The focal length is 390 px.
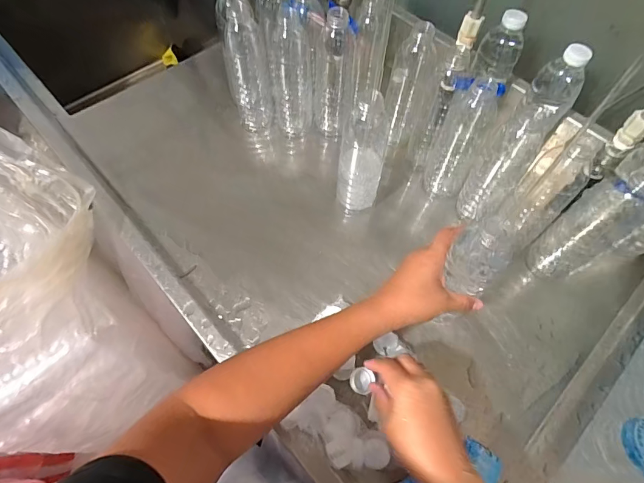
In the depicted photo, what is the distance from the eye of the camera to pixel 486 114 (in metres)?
0.50

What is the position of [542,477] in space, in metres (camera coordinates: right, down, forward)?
(0.249, 0.266, 0.438)

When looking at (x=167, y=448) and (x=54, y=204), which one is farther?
(x=54, y=204)

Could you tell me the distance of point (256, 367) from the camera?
1.141 feet

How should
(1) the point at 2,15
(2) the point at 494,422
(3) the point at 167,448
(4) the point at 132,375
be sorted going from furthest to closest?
(1) the point at 2,15 > (4) the point at 132,375 > (2) the point at 494,422 > (3) the point at 167,448

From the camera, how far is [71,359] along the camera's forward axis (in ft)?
1.74

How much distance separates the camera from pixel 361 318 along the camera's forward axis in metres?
0.39

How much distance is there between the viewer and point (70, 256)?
508mm

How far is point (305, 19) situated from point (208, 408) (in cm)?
52.6

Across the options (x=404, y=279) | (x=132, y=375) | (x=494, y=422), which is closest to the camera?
(x=404, y=279)

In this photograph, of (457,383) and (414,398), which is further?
(457,383)

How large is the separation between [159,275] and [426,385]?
0.38 metres

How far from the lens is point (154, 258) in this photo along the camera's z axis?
55.7cm

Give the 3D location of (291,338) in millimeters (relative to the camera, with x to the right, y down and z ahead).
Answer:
(-30, 94, 375)

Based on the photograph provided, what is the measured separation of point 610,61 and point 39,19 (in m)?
1.32

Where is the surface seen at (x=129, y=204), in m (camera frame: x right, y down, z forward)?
(-0.297, -0.057, 0.597)

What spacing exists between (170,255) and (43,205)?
7.84 inches

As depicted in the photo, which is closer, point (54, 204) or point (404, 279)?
point (404, 279)

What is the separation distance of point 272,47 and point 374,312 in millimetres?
433

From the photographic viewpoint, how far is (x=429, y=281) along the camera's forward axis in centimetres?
41.6

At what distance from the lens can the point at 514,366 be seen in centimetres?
50.4

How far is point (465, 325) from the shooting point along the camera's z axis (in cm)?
53.2

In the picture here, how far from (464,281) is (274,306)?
0.832 feet
